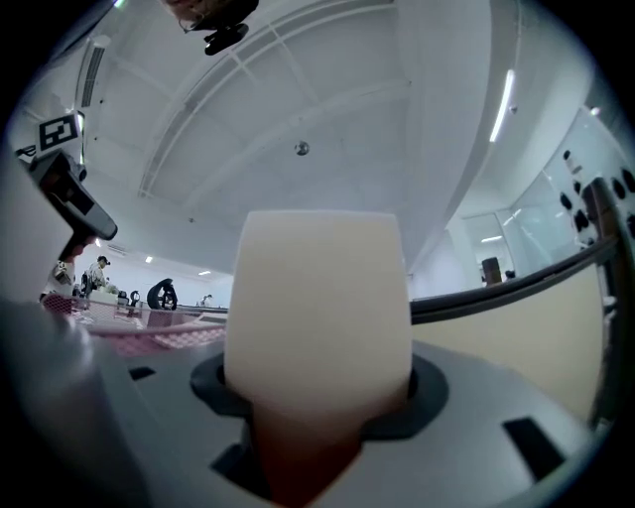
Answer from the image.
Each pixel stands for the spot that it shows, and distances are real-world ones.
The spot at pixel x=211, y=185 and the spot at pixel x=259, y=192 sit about 1.16 m from each other.
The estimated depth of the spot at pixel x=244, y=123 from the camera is 1.79 m.
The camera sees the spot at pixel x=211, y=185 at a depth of 2.87 m.
